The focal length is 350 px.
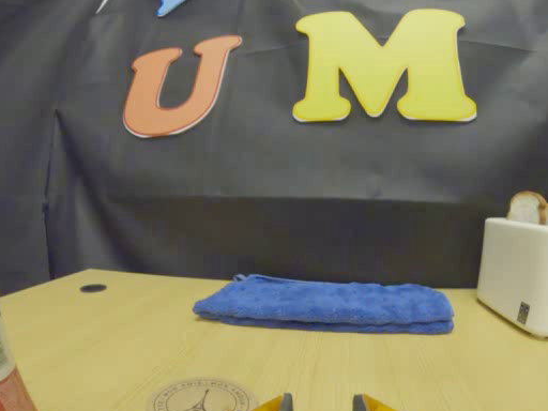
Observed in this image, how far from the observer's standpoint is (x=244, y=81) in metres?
0.740

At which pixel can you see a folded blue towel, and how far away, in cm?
(323, 302), 46.0 cm

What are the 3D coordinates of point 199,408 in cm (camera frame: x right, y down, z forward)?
(-6.8, 18.0, 22.7)

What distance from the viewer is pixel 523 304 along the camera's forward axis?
1.168ft

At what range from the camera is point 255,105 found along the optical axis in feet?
2.366

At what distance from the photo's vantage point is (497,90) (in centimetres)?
53.9

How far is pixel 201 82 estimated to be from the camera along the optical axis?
778 mm

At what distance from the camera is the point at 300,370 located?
0.306 metres

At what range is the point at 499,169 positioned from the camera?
1.764ft

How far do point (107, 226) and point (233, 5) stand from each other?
0.744 metres

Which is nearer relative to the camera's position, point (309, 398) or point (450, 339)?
point (309, 398)

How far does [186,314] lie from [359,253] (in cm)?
34.3

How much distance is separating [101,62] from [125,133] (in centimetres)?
33.9

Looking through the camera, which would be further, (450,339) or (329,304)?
(329,304)

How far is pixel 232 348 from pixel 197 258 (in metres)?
0.387

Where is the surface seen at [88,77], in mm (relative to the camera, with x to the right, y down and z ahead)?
(-579, -463, 873)

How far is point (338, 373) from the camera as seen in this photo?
298 mm

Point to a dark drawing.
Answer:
(198, 407)

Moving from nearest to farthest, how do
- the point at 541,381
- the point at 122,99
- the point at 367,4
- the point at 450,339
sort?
the point at 541,381 → the point at 450,339 → the point at 367,4 → the point at 122,99
